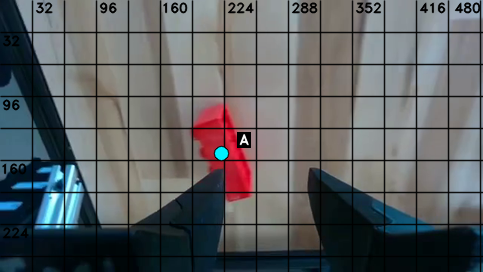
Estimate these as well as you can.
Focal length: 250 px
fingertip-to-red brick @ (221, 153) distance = 0.063m
